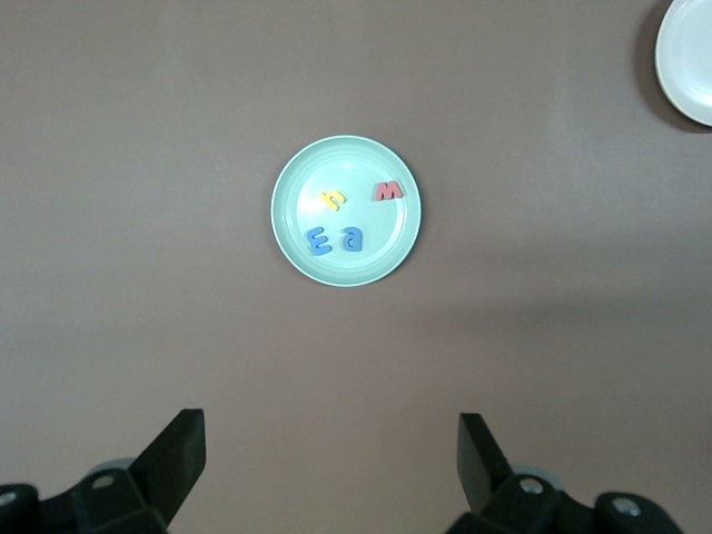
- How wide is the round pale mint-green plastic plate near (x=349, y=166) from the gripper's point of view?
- 0.198 m.
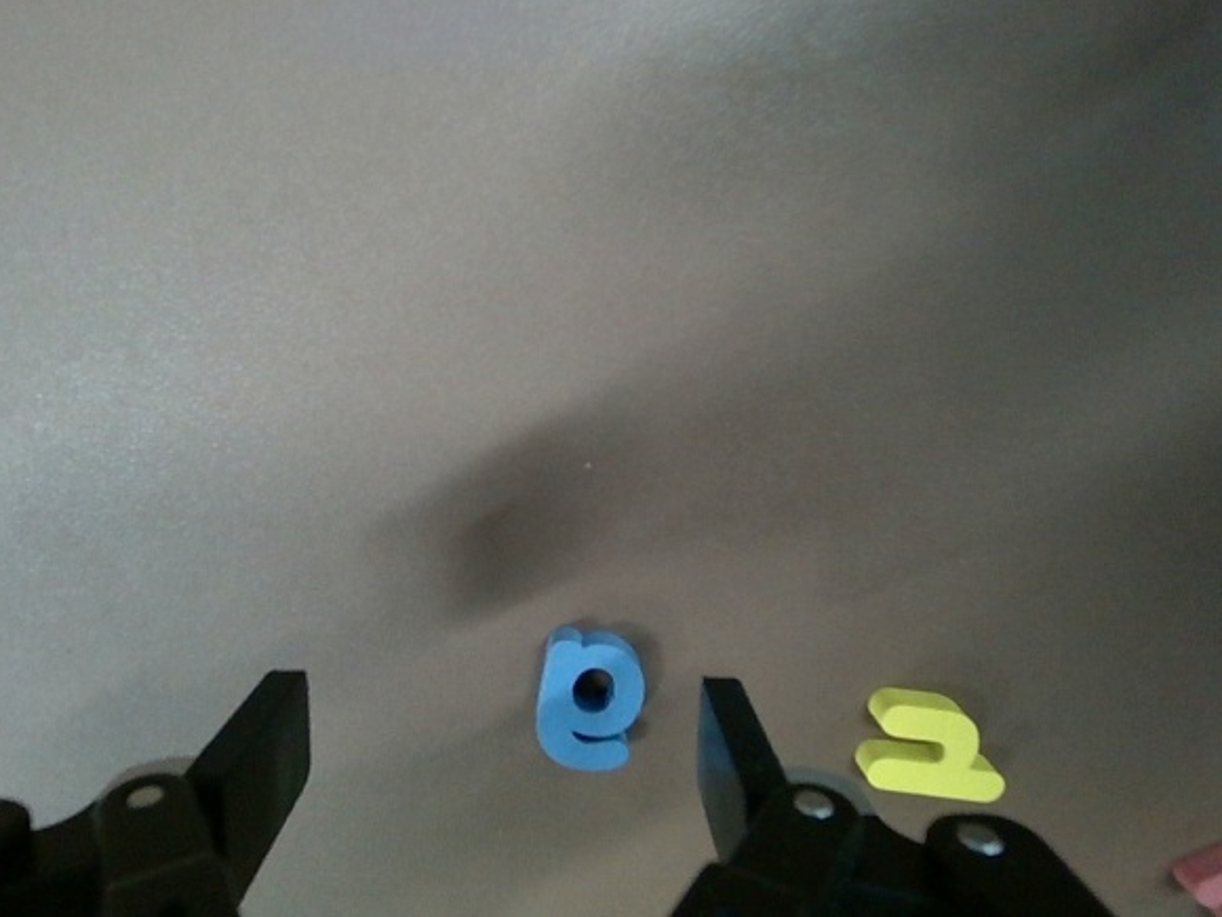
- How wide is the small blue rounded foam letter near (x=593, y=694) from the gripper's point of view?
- 0.024 m.
